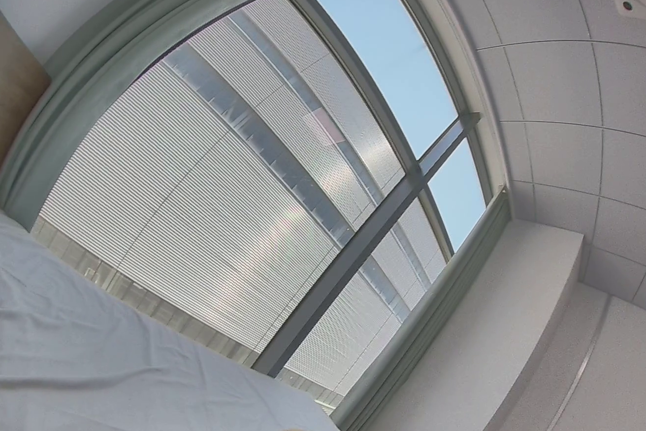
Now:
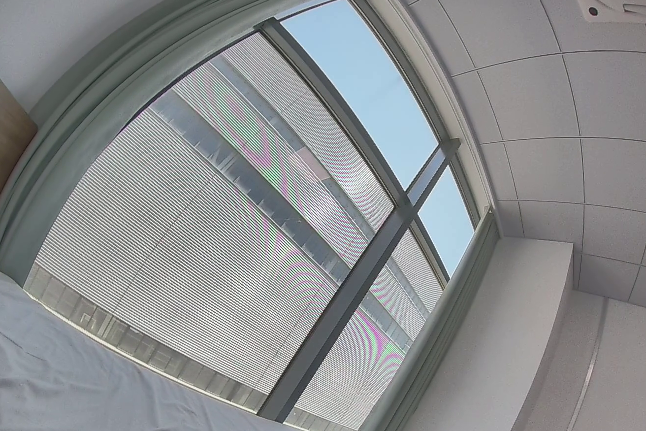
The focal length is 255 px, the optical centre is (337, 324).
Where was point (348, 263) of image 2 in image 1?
[354, 229]
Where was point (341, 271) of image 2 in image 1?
[347, 236]
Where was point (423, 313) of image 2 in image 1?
[425, 283]
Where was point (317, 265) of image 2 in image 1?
[325, 230]
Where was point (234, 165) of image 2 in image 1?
[248, 123]
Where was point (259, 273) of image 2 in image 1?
[262, 229]
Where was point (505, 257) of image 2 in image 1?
[514, 240]
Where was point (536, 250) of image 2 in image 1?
[546, 237]
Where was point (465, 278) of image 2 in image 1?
[470, 255]
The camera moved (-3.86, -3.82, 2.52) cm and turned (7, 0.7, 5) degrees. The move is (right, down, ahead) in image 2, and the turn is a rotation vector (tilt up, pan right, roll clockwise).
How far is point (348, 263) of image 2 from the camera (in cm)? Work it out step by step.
Same point in image 1: (354, 229)
Lens distortion: small
Without the rotation = (354, 229) rotated by (-7, -0.7, -5) degrees = (344, 262)
Parallax in x = 344 - 348 = -4 px, too small to triangulate
Estimated depth ≈ 160.2 cm
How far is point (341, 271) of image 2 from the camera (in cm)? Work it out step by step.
Same point in image 1: (347, 236)
Lens distortion: small
Without the rotation = (347, 236) rotated by (-7, -0.7, -5) degrees = (337, 269)
Parallax in x = 337 - 341 = -4 px, too small to triangulate
Estimated depth ≈ 158.3 cm
